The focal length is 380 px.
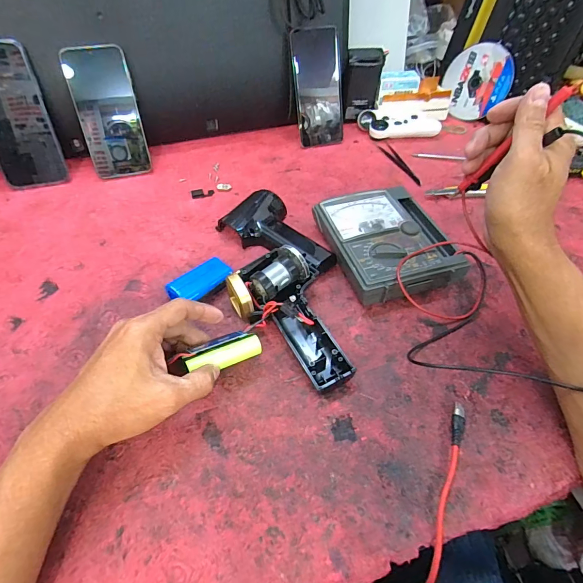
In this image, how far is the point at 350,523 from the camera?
0.271m

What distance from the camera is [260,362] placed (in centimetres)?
35.7

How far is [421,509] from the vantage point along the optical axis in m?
0.278

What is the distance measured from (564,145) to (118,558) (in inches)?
16.55

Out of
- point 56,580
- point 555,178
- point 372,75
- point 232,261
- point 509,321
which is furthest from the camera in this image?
point 372,75

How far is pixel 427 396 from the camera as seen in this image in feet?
1.098

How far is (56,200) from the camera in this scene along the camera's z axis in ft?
1.681

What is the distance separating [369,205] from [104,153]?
37.4 cm

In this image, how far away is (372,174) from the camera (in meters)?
0.564

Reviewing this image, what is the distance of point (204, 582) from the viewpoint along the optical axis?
0.239 metres

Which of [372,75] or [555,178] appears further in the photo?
[372,75]

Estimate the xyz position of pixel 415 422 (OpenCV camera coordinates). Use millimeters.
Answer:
(104, 109, 319)

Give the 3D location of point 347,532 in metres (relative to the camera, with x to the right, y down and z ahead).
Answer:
(0.039, 0.169, 0.267)

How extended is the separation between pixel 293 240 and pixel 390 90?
378 mm

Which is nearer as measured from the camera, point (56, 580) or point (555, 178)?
point (56, 580)

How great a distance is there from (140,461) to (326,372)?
16.7 cm

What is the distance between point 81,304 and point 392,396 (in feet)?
1.035

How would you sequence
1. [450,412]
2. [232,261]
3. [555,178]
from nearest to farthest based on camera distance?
[555,178] < [450,412] < [232,261]

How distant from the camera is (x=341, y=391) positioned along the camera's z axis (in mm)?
338

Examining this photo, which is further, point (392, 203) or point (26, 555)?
point (392, 203)

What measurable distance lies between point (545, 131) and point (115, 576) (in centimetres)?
42.9

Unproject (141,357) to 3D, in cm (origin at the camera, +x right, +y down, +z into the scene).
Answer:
(-10.5, 4.6, 26.8)

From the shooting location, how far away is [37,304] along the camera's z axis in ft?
1.285
